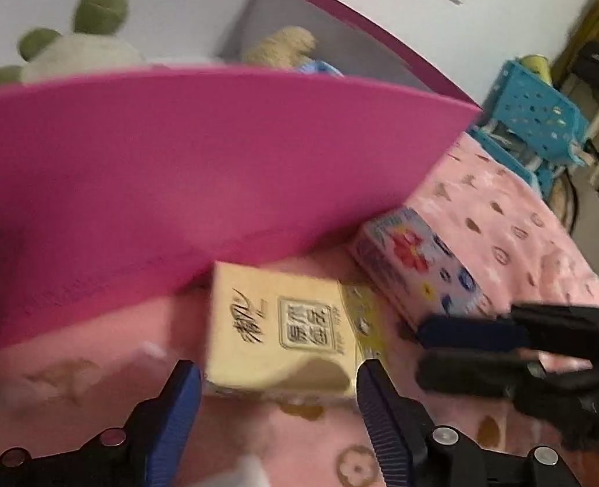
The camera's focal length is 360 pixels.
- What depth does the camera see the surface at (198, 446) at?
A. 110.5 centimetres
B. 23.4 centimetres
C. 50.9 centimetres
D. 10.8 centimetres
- D
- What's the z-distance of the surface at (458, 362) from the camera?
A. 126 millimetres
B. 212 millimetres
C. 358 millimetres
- A
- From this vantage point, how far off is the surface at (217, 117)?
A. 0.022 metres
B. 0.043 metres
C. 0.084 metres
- C
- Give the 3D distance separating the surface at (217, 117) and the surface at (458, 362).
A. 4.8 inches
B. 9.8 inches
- A
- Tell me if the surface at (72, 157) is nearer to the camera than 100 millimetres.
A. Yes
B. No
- A
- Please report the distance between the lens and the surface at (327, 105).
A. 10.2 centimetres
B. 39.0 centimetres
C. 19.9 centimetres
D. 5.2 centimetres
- A
